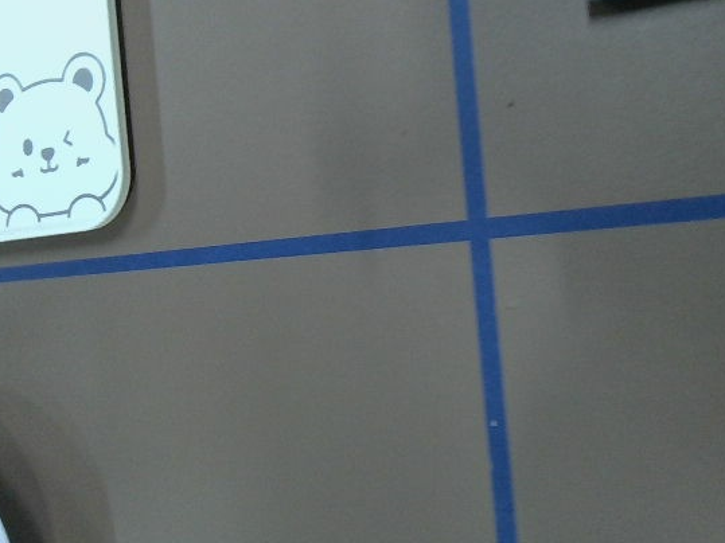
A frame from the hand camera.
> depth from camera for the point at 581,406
0.280 m
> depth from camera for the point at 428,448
0.312 m
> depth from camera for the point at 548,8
0.275 m
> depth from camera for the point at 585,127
0.271 m
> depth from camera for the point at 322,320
0.333 m
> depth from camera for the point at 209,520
0.371 m
